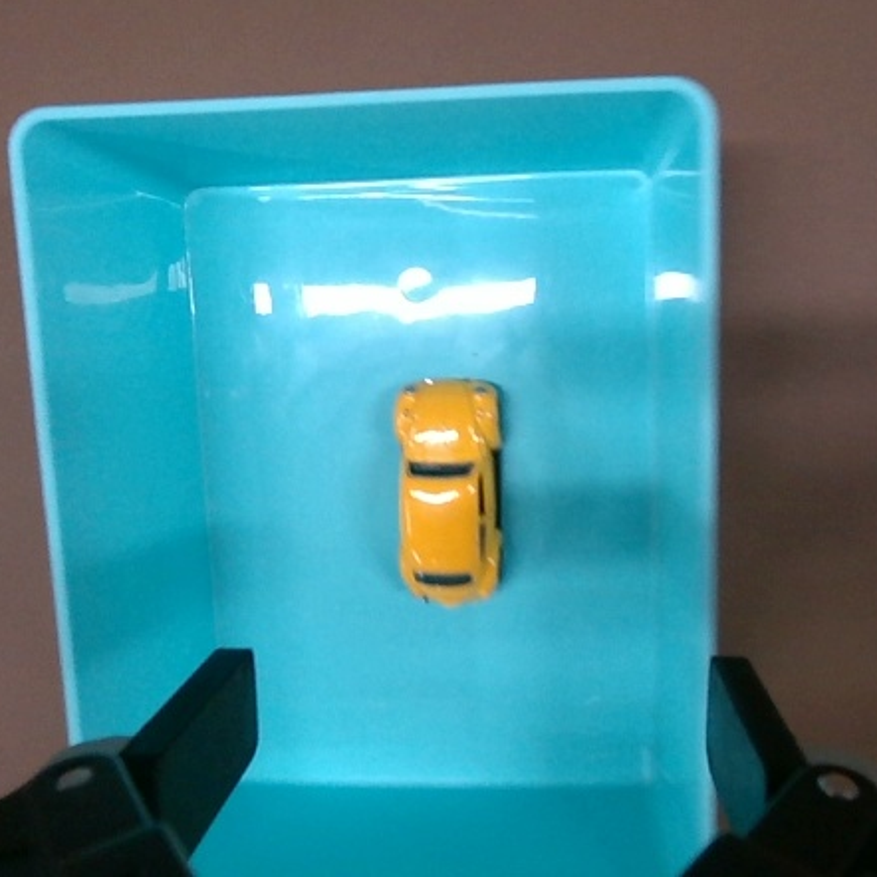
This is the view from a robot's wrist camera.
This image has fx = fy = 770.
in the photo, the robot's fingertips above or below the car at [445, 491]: Below.
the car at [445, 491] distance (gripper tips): 0.177 m.
